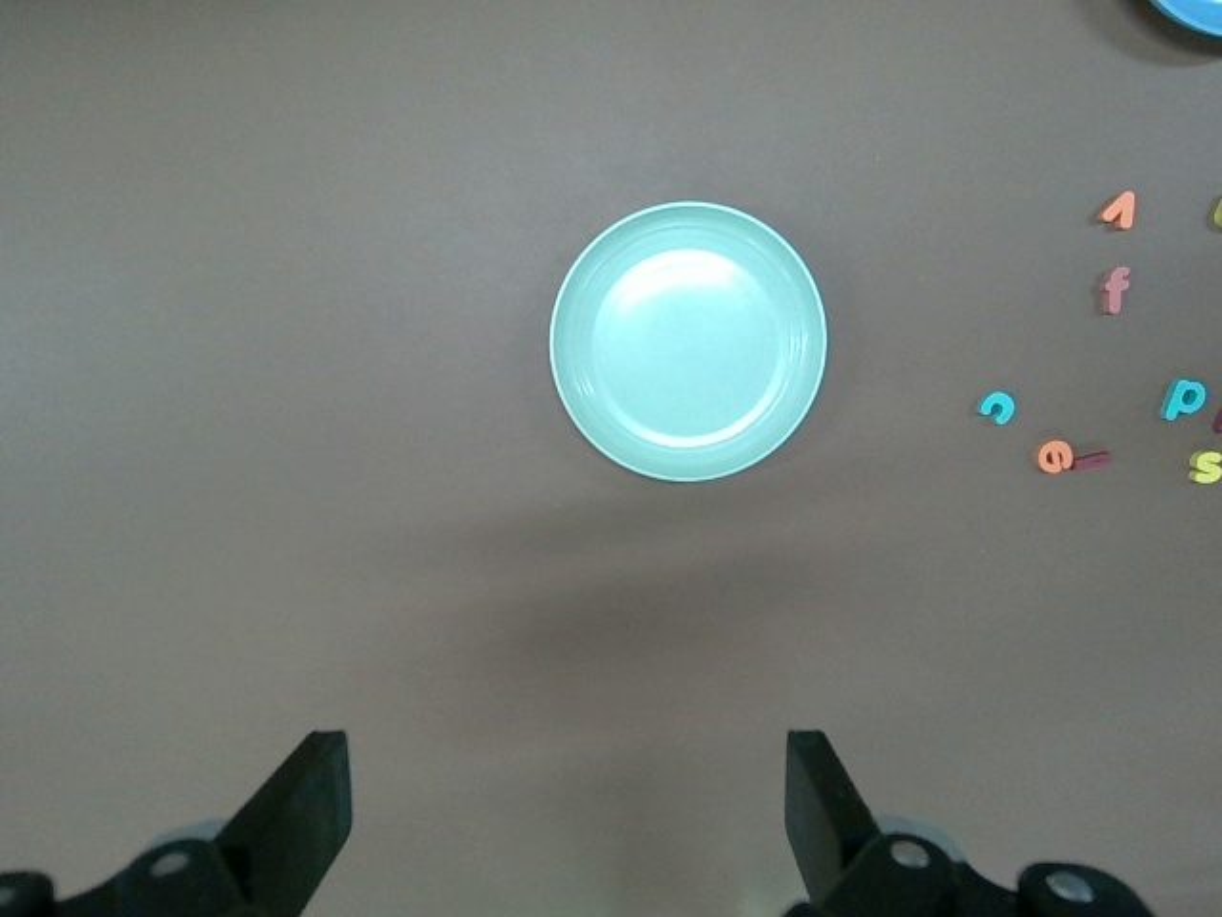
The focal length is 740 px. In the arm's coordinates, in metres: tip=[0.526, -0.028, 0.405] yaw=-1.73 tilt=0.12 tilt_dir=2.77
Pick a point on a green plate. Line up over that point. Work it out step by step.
Green plate: pixel (690, 341)
Where the gripper would land: (616, 441)
Error right in the image ~ 0.055 m
Error up in the image ~ 0.073 m
Image right, in the arm's axes = (cos(yaw), sin(yaw)) = (cos(-1.73), sin(-1.73)) = (-0.159, -0.987)
Image up, in the arm's axes = (-sin(yaw), cos(yaw)) = (0.987, -0.159)
Move = error right * image right + error up * image up = 0.055 * (-0.159, -0.987) + 0.073 * (0.987, -0.159) = (0.063, -0.066) m
New position = tip + move = (0.526, -0.028) + (0.063, -0.066) = (0.589, -0.094) m
Distance to move = sqrt(0.063**2 + (-0.066)**2) = 0.091 m
Already lined up (within 0.02 m)? 0.091 >= 0.02, so no
